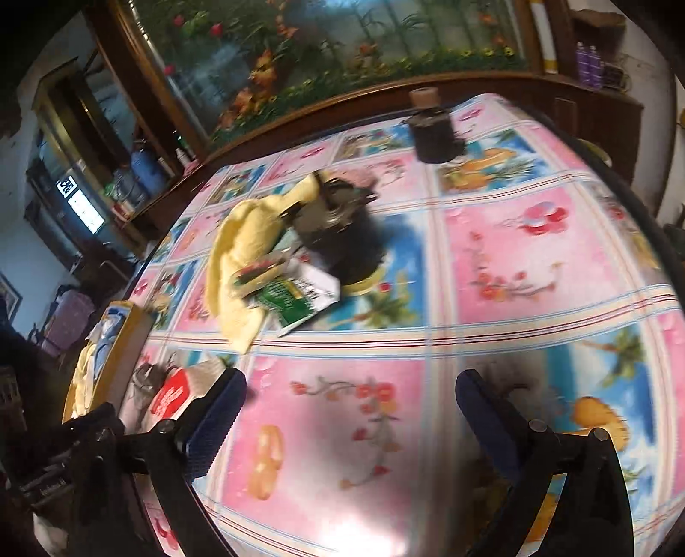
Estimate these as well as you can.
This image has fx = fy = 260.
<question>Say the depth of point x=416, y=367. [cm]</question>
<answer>15.1cm</answer>
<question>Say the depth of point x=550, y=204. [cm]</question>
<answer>17.1cm</answer>
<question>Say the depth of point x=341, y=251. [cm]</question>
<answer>18.3cm</answer>
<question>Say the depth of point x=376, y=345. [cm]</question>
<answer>17.0cm</answer>
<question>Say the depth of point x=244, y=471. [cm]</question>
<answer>14.0cm</answer>
